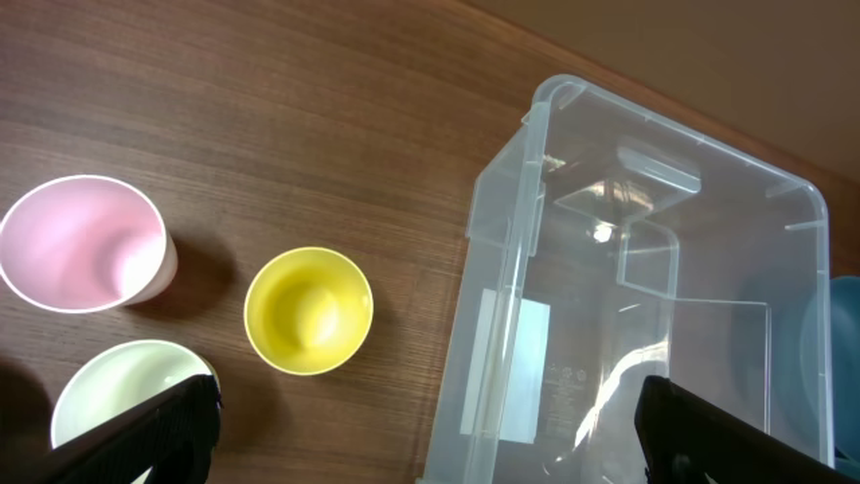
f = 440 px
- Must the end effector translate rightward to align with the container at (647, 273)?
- yes
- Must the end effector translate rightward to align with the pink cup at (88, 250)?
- no
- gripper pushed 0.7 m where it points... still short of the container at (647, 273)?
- no
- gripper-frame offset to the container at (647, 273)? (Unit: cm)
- 22.3 cm right, 15.3 cm down and 31.9 cm forward
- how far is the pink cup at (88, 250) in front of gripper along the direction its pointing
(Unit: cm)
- 19.2 cm
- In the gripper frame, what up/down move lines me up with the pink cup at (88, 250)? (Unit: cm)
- 6.2 cm down
